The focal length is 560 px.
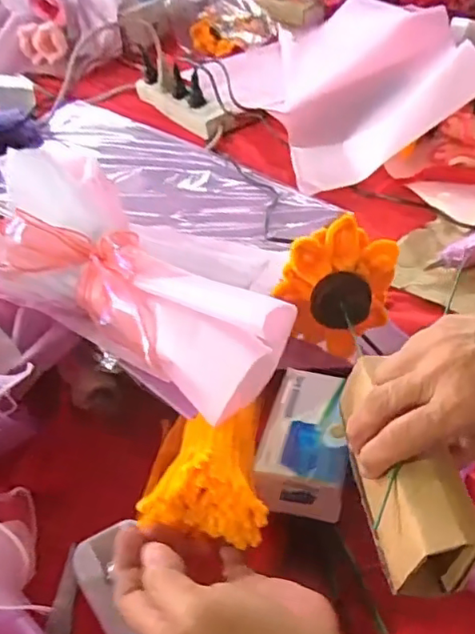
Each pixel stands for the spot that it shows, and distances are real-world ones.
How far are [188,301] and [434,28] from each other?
69.4cm

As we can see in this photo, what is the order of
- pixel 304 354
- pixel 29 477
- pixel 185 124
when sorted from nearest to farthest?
pixel 29 477
pixel 304 354
pixel 185 124

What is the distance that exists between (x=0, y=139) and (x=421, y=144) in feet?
1.865

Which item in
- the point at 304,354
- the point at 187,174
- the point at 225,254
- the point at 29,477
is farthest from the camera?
the point at 187,174

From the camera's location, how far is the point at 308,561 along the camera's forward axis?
366 mm

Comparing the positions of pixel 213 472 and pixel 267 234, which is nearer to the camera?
pixel 213 472

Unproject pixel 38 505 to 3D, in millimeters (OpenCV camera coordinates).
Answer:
(-151, 148, 438)

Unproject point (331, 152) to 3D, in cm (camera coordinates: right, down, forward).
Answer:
(13.0, -20.2, 79.5)

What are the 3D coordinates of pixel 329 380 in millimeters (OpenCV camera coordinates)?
(73, 52, 430)

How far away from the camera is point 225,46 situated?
1.113 meters

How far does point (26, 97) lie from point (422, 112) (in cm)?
58.2

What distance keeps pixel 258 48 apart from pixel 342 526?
3.076 feet

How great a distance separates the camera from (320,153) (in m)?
0.797

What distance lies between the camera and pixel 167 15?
116.2 centimetres

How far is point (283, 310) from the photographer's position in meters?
0.388

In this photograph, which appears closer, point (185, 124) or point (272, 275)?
point (272, 275)

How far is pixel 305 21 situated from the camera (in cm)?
113.4

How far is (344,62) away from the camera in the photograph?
111.2 centimetres

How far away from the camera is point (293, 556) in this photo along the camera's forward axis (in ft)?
1.211

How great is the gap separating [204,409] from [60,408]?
0.151 metres

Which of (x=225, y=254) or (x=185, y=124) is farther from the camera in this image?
(x=185, y=124)

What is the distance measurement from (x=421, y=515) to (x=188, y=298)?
23.5 centimetres

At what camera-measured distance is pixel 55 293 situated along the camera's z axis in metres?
0.506
